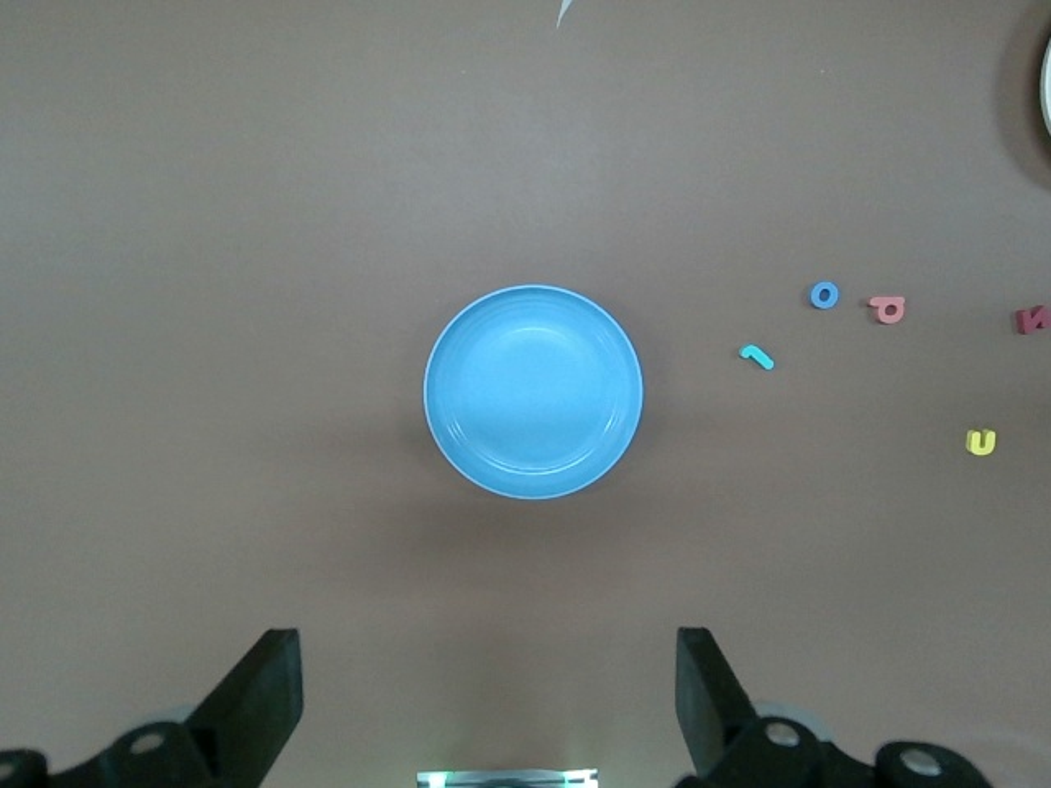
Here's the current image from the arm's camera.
- the blue plate at (534, 376) measured width: 19.7 cm
